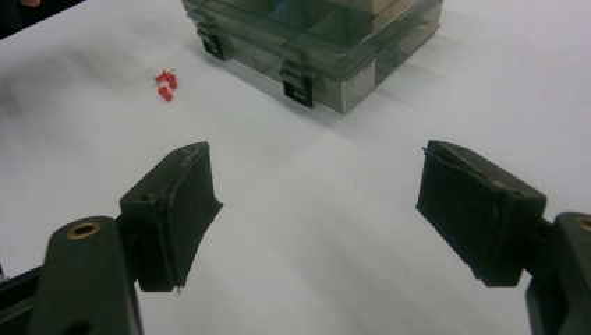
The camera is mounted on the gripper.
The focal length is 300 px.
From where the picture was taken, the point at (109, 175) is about 228 millimeters away.
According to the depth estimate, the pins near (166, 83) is 288 millimeters from the camera.
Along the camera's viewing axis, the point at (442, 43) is 253 millimeters out.
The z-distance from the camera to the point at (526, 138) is 181 millimeters.
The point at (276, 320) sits 146 millimeters from the camera.
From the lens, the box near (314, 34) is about 203 millimeters away.
